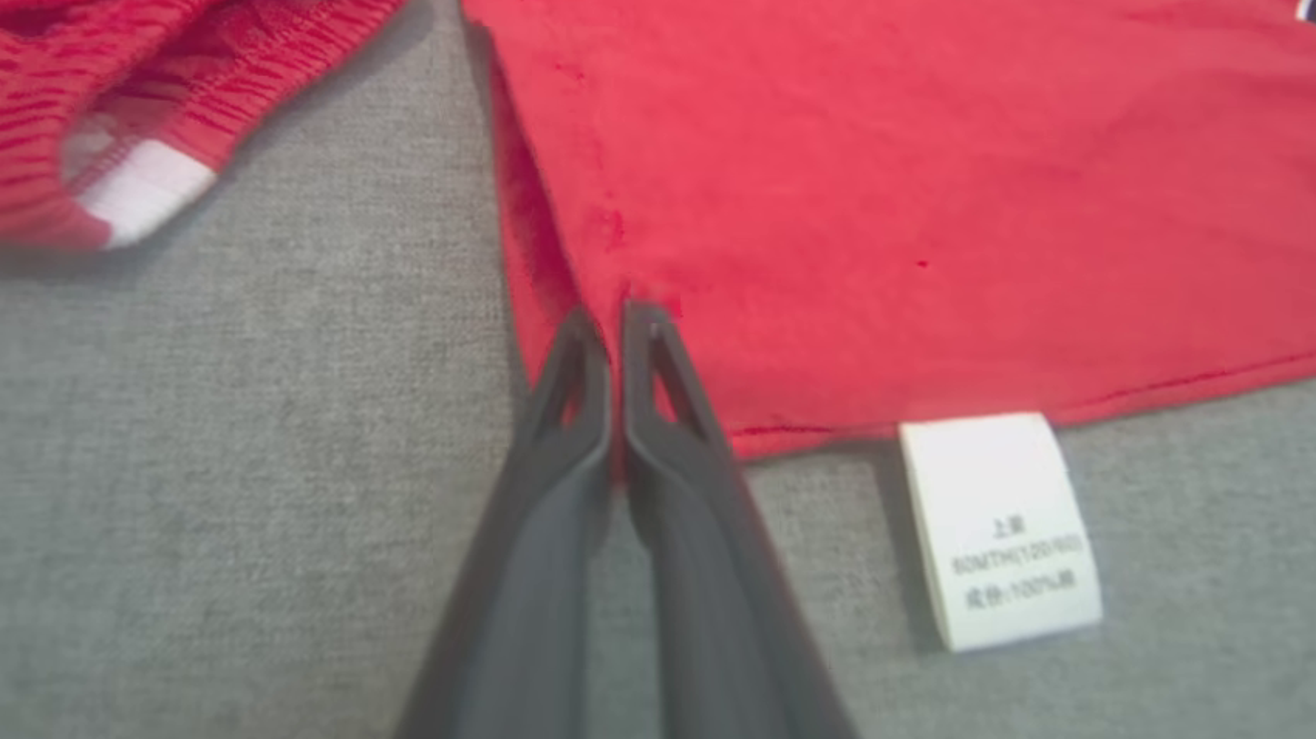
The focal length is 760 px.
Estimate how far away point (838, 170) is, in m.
0.14
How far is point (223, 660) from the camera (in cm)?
9.7
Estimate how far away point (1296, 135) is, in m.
0.17
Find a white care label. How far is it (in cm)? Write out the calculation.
Pixel: (1002, 527)
Edges: (981, 418), (1022, 640)
Span in the image = √((1022 − 981)² + (640 − 418)²) = 226 px
Real span ≈ 3.2 cm
Distance = focal length × real span ÷ span in the image = 760 × 3.2 ÷ 226 = 10.8 cm
